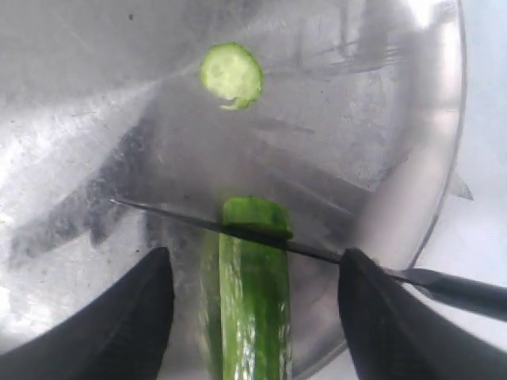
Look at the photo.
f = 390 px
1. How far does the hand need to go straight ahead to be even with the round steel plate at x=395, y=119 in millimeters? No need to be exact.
76 mm
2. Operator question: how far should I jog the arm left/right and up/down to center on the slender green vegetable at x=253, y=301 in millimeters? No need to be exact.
1 mm to the left; 7 mm down
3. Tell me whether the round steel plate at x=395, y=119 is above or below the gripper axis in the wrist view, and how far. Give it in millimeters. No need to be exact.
32 mm up
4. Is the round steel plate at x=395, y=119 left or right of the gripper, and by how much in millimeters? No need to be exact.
64 mm to the right
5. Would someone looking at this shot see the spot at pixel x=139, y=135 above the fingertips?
yes
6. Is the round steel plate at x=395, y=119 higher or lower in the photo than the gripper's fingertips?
higher
